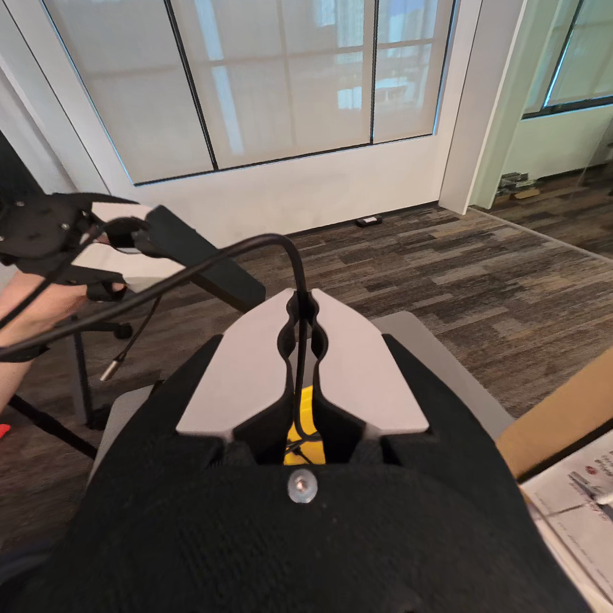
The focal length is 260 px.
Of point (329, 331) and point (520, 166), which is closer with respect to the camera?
point (329, 331)

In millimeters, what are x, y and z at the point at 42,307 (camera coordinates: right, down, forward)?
(-253, 1, 246)

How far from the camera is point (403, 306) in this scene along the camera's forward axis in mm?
1793

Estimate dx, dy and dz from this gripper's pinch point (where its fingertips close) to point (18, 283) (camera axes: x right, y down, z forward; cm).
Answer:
(-27.3, -1.5, 10.0)

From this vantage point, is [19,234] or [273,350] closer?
[273,350]

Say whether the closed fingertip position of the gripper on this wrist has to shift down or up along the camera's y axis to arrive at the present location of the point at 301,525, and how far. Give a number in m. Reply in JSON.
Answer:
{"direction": "down", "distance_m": 0.045}

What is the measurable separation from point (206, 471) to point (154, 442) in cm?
1.8

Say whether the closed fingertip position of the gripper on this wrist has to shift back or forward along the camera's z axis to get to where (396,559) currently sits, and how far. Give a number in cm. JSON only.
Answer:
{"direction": "back", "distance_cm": 10.4}

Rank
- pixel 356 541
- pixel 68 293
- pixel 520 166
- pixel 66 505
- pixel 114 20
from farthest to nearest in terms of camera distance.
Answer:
pixel 520 166 > pixel 114 20 > pixel 66 505 > pixel 68 293 > pixel 356 541

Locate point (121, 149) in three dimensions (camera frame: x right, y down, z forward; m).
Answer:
(-1.478, -1.254, 2.055)

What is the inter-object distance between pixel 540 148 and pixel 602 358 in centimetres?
433.9

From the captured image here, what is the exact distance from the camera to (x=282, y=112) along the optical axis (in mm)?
2242

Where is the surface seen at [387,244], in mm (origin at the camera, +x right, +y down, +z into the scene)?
(802, -616, 2537)

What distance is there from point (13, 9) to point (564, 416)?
2986 millimetres

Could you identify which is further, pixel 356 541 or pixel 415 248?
pixel 415 248

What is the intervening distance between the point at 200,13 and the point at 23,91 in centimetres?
124.7

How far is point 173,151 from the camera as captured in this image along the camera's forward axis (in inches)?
85.00

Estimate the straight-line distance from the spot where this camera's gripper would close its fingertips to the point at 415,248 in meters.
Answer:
2.549

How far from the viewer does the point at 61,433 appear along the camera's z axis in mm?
761

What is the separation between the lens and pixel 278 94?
2.168 meters

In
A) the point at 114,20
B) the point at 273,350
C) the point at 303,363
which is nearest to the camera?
the point at 273,350

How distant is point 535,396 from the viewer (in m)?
1.215

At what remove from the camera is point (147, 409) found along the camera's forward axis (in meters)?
0.069

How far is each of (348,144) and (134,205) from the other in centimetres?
279.2

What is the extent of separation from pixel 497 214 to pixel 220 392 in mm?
3615

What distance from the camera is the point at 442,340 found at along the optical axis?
1.535m

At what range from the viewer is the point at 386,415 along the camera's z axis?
6.8 centimetres
